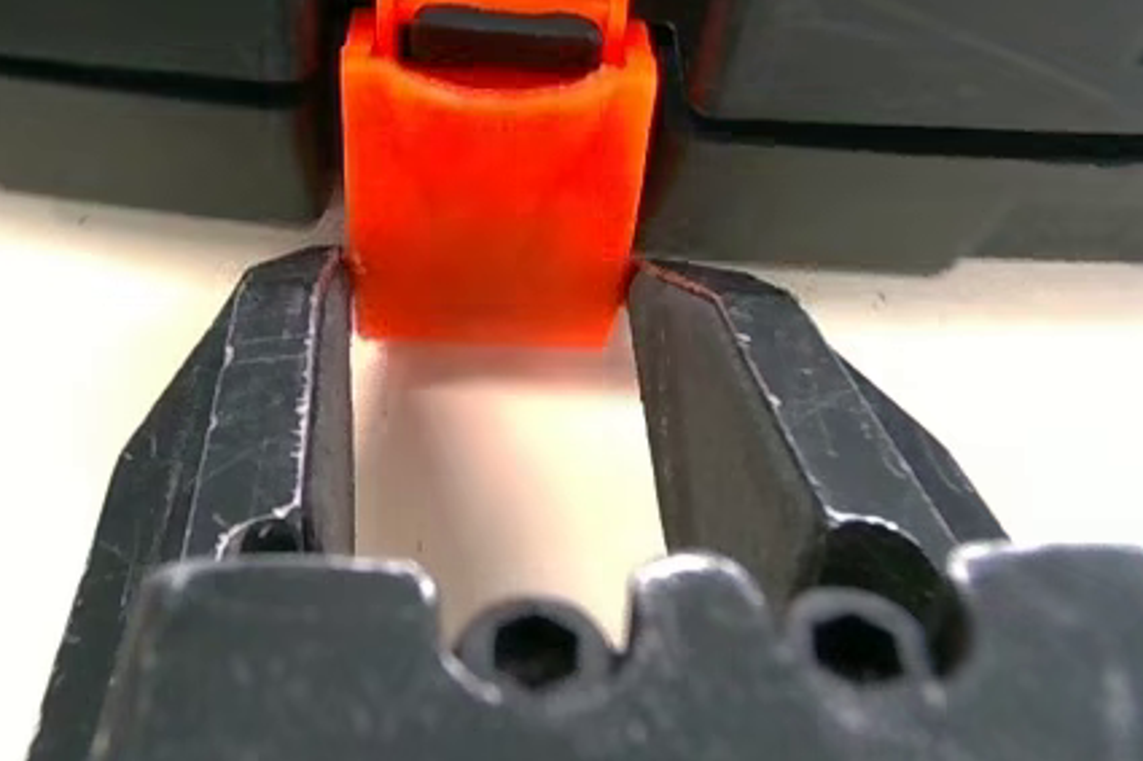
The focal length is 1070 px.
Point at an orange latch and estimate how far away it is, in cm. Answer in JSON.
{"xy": [493, 100], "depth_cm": 8.9}
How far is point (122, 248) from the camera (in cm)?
13.0
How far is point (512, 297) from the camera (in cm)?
10.5
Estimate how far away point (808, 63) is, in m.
0.089
